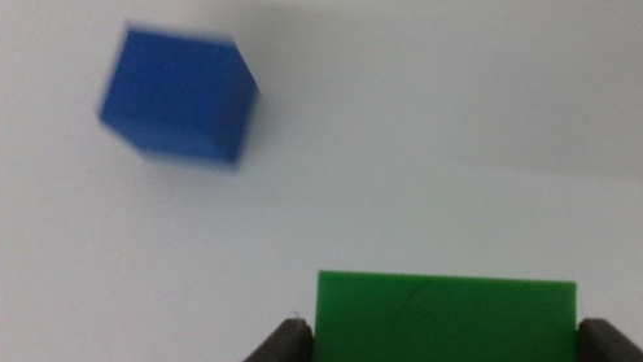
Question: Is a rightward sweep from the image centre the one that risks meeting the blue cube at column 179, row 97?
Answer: no

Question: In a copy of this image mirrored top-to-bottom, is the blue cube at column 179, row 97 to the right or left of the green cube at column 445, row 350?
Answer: left

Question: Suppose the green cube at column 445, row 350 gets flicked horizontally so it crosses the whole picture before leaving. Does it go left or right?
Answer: left

